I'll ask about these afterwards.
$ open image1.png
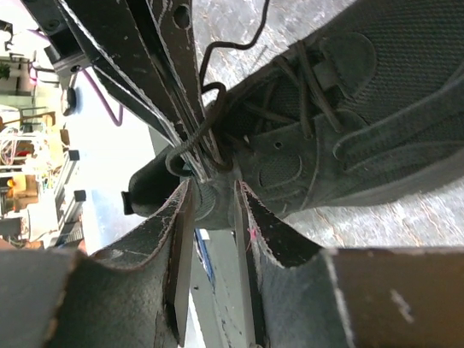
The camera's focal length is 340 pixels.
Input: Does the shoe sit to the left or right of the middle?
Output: right
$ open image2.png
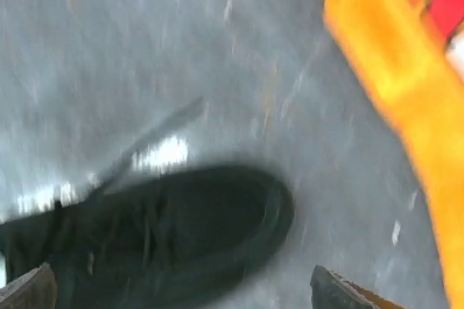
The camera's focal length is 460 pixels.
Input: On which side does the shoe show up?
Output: left
